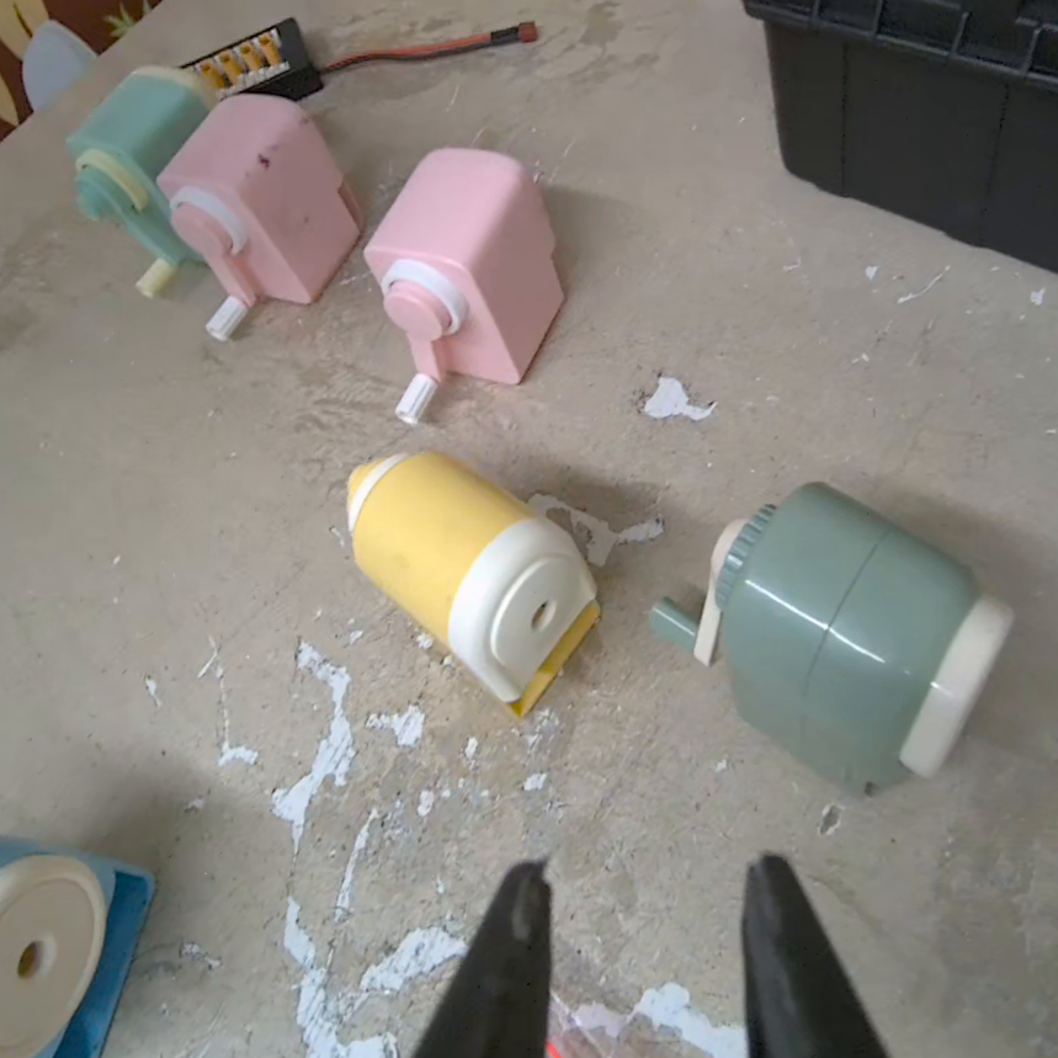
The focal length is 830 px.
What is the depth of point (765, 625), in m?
0.222
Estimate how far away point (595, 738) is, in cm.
29.4
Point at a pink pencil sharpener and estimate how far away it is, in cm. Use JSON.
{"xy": [460, 253], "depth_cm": 32.8}
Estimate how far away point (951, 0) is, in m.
0.297
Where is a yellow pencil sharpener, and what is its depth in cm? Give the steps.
Position in the image: (467, 561)
Opposite edges: (415, 619), (522, 505)
Span in pixels = sqrt((522 - 415)^2 + (619 - 505)^2) = 156 px
True span: about 4.4 cm
Depth = focal length * true span / span in pixels = 830 * 4.4 / 156 = 23.4 cm
